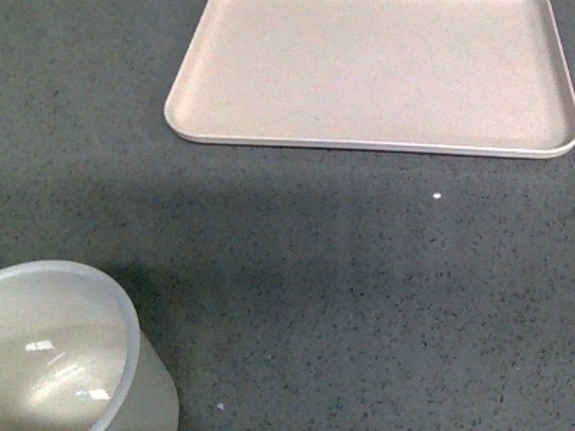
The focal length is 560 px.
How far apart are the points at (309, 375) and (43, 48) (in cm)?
38.4
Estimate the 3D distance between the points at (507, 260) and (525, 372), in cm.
7.3
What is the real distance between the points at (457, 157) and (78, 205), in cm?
26.6
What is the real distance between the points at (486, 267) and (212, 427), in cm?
18.2
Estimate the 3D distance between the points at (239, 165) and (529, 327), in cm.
22.4
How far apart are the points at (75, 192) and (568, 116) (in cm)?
35.9
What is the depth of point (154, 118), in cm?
42.8
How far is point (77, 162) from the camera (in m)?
0.405
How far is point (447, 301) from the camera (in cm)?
33.5
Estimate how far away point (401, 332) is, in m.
0.322
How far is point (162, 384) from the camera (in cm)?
30.0
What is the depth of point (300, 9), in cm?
53.4
